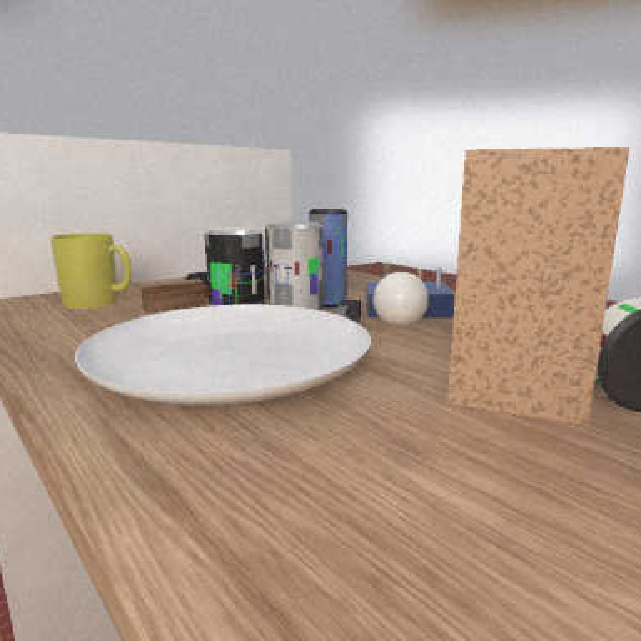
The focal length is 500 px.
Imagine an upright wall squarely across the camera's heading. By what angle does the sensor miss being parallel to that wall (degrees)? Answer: 15°
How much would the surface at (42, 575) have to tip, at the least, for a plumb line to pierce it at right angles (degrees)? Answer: 90°
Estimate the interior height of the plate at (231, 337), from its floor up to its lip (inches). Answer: 1 in
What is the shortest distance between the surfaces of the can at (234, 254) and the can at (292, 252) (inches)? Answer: 1 in
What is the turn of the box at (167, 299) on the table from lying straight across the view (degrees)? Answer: 31°
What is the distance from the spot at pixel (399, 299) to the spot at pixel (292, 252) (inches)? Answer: 5 in
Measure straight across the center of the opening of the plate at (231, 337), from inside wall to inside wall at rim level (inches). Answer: 10 in
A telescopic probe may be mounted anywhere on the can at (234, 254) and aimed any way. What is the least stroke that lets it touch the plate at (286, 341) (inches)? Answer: 2 in
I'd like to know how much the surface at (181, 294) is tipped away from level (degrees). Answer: 90°
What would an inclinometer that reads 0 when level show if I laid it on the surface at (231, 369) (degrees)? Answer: 0°
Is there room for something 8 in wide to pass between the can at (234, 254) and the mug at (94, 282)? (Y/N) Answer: N
